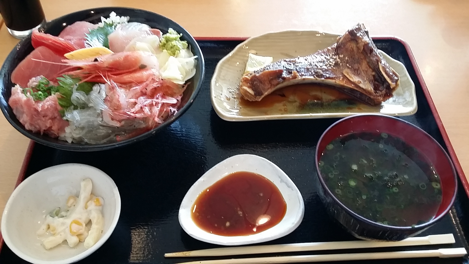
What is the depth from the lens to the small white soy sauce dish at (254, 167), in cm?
27.0
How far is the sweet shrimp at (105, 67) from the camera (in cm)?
30.4
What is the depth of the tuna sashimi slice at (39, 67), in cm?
31.4
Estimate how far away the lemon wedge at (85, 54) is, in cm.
30.6
